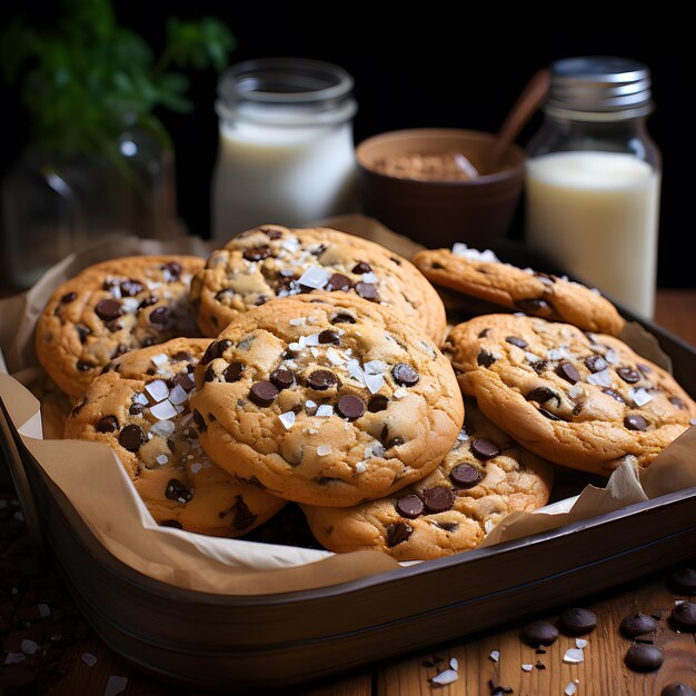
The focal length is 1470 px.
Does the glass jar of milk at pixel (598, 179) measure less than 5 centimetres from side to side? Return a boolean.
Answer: false
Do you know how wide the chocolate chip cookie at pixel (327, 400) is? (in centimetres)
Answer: 10.3 centimetres
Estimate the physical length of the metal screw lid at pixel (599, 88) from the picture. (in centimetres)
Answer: 5.1 centimetres
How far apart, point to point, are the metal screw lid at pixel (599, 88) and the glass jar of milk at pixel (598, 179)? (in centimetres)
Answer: 4.7 centimetres
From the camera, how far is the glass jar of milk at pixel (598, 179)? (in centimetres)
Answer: 75.4 centimetres
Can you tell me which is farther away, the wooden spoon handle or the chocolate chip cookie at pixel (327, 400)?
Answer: the wooden spoon handle
